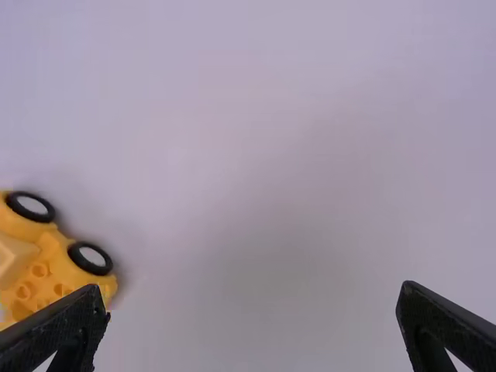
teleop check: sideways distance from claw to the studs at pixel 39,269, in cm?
12.1 cm left.

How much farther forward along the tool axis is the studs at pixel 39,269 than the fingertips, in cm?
6.5 cm.

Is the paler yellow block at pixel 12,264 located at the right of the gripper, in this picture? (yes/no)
No.

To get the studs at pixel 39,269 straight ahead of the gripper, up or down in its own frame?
Down.

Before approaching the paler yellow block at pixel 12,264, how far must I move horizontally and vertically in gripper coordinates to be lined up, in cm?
12.5 cm left / 3.1 cm down.

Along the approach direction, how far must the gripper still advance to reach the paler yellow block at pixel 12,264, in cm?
5.4 cm.

